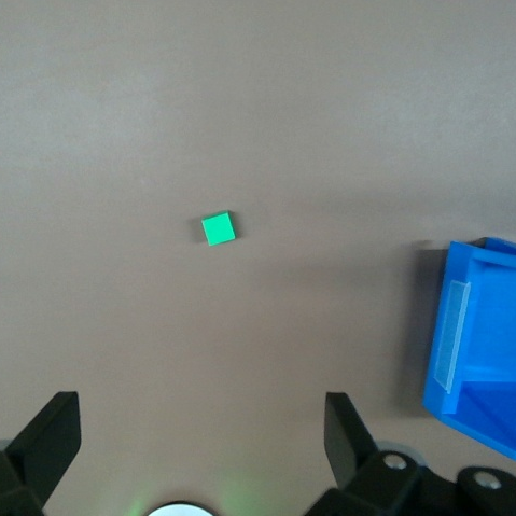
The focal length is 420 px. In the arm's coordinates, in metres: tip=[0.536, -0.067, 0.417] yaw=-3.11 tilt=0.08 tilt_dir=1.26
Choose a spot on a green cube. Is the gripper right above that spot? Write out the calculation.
Green cube: at (218, 225)
Spot straight below the gripper: (230, 257)
Offset right in the picture ≈ -0.014 m
Offset up in the picture ≈ 0.046 m
Picture right, in the arm's axes = (cos(yaw), sin(yaw)) = (cos(-3.11), sin(-3.11)) = (-1.000, -0.032)
Picture up, in the arm's axes = (-sin(yaw), cos(yaw)) = (0.032, -1.000)
Move = offset right × picture right + offset up × picture up = -0.014 × (-1.000, -0.032) + 0.046 × (0.032, -1.000) = (0.015, -0.046) m
Target = tip + move = (0.536, -0.067) + (0.015, -0.046) = (0.551, -0.113) m
Length of the move = √(0.015² + (-0.046)²) = 0.048 m
Lined up (within 0.02 m)? 0.048 ≥ 0.02, so no
